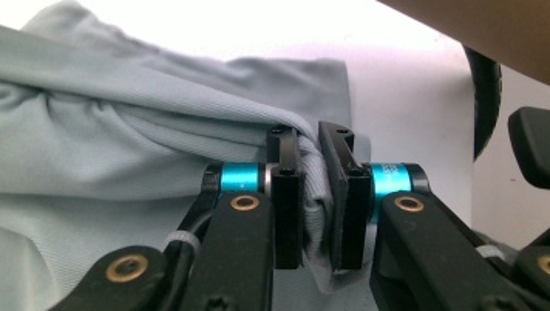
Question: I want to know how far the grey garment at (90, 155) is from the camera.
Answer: About 16.1 centimetres.

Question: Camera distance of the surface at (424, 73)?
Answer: 24.7 centimetres.

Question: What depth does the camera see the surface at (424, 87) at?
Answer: Roughly 23.9 centimetres.

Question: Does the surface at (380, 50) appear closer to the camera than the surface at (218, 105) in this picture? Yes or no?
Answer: No

